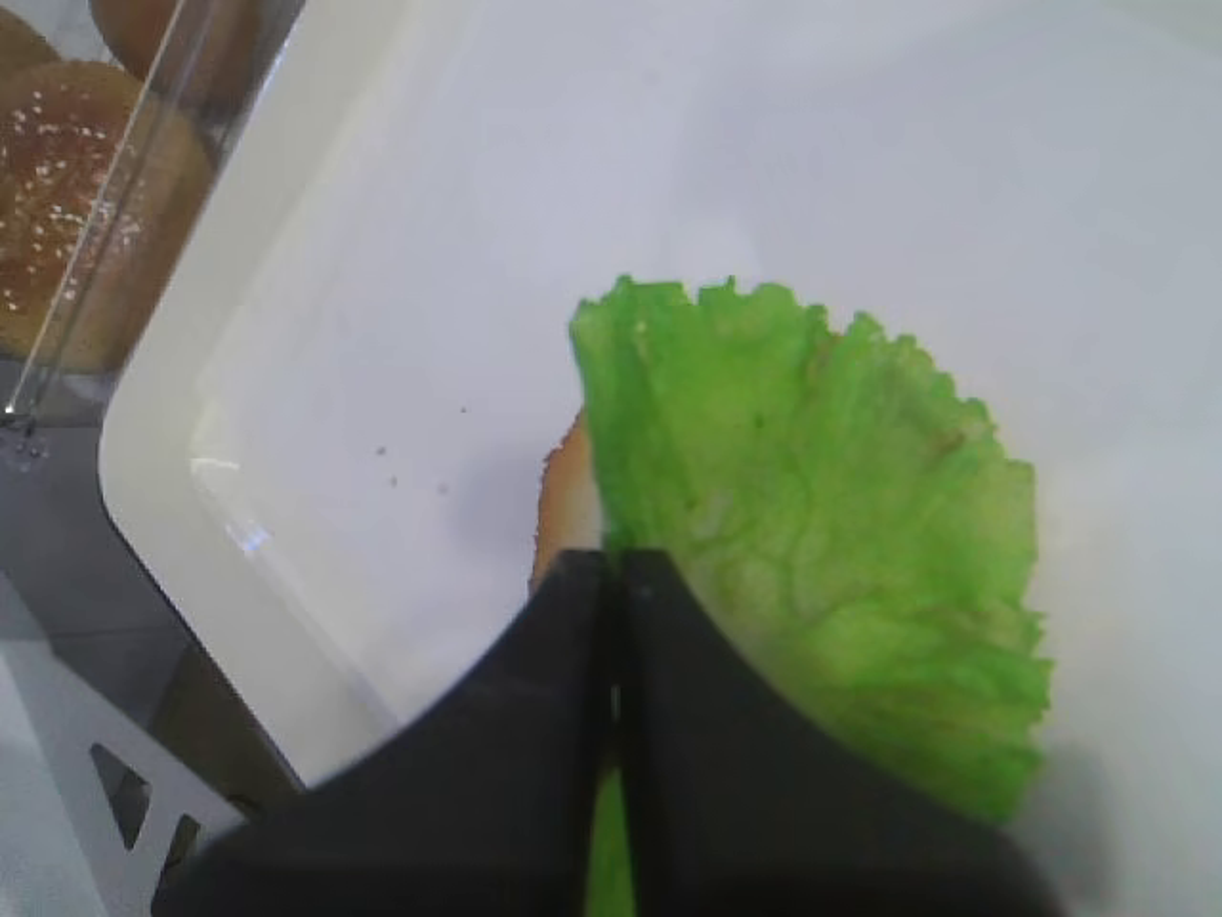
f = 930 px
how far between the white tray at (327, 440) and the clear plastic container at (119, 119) 11.3 cm.
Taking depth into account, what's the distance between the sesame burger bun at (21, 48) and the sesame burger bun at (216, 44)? 10.2 cm.
